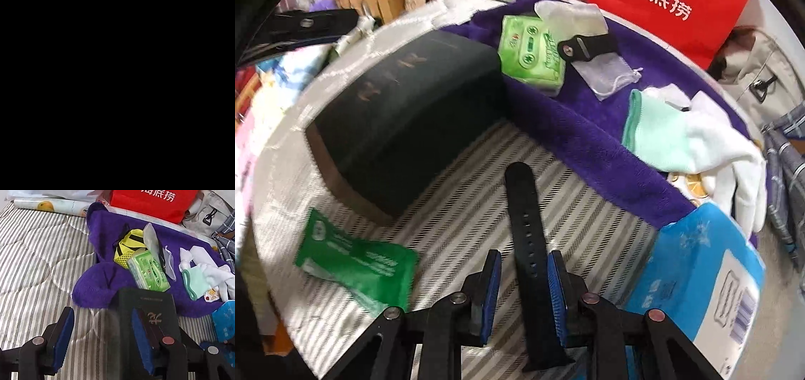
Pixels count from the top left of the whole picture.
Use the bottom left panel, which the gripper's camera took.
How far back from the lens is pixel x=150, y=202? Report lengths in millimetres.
375 millimetres from the camera.
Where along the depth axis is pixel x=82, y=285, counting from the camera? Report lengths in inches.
I'd say 8.0 inches.
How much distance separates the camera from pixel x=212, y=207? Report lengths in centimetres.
Somewhere near 38.7 centimetres.
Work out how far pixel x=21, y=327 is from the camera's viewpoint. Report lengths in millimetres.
Depth: 174 millimetres.
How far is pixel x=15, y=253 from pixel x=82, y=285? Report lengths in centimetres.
approx 14.7 centimetres
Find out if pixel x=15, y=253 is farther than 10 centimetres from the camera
Yep
